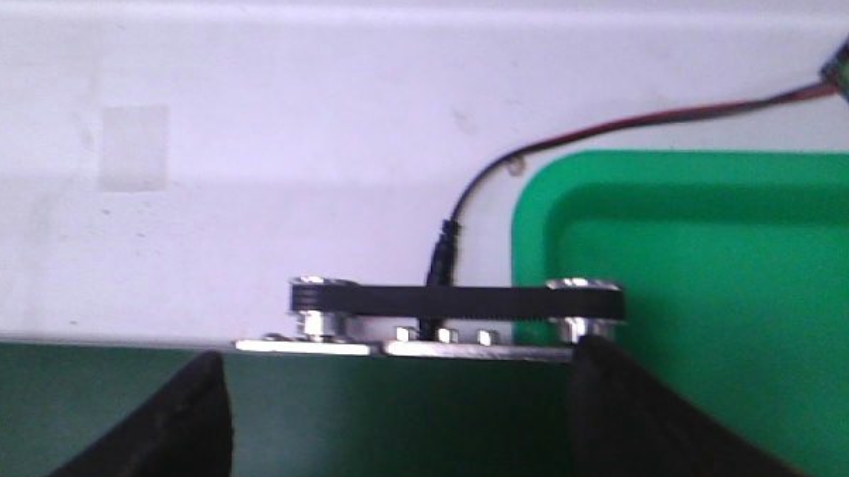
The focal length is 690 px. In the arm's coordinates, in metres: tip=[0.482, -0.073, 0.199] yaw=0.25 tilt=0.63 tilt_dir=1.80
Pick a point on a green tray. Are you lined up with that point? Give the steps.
Green tray: pixel (725, 246)
Spot straight below the gripper: (404, 399)
Error right in the image ~ 0.137 m
Error up in the image ~ 0.059 m
Image right, in the arm's axes = (cos(yaw), sin(yaw)) = (cos(0.25), sin(0.25)) = (0.969, 0.247)
Image up, in the arm's axes = (-sin(yaw), cos(yaw)) = (-0.247, 0.969)
Move = error right * image right + error up * image up = 0.137 * (0.969, 0.247) + 0.059 * (-0.247, 0.969) = (0.118, 0.091) m
New position = tip + move = (0.482, -0.073) + (0.118, 0.091) = (0.600, 0.018) m
Distance to move = sqrt(0.118**2 + 0.091**2) = 0.149 m
Lined up (within 0.02 m)? 0.149 >= 0.02, so no
